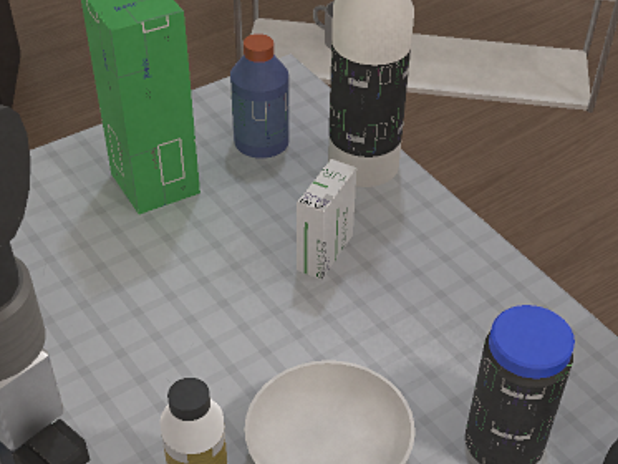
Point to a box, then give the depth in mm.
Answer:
(325, 219), 917 mm

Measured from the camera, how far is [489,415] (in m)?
0.766

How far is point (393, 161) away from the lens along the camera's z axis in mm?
1057

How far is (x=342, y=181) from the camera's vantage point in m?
0.934

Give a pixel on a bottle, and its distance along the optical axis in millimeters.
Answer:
[371, 48], 948 millimeters

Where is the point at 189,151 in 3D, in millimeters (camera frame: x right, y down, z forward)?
(-115, -77, 1009)

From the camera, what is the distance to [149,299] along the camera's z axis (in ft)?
3.103

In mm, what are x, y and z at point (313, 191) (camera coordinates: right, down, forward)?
(5, -36, 923)

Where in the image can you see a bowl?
(328, 431)

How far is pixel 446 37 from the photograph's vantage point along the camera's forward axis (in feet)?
7.665

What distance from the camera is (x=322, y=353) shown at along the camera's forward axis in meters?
0.900

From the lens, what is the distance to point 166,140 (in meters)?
0.985

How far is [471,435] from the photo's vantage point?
2.644 ft
